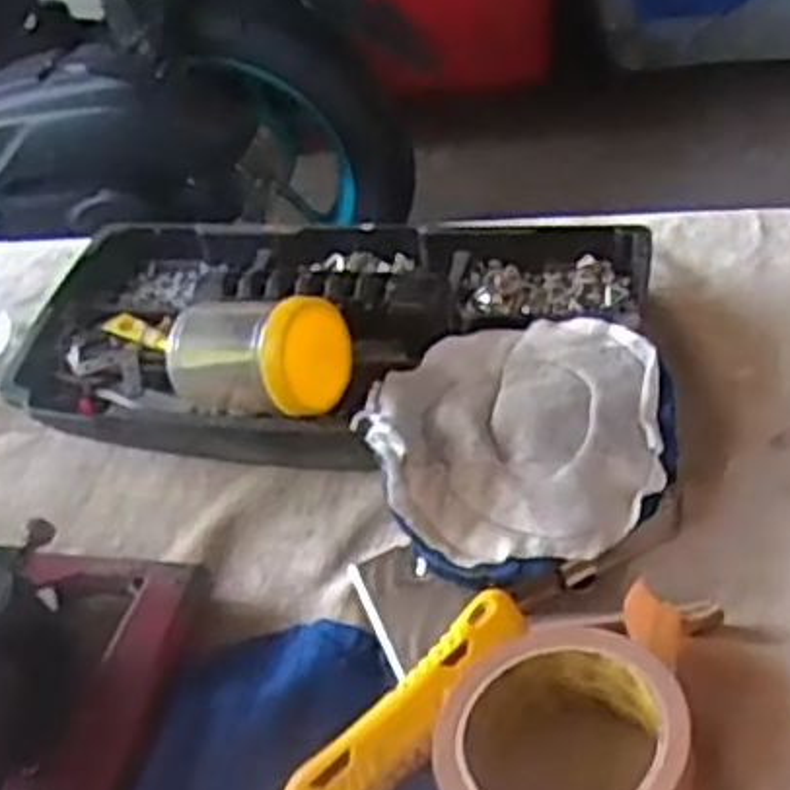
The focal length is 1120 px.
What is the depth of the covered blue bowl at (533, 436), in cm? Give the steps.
Edges: (356, 426), (673, 426)
Real size ≈ 16.0 cm
Size in the image = 673 − 356 = 317 px
Depth = focal length × real size / size in the image = 1120 × 16.0 / 317 = 56.5 cm
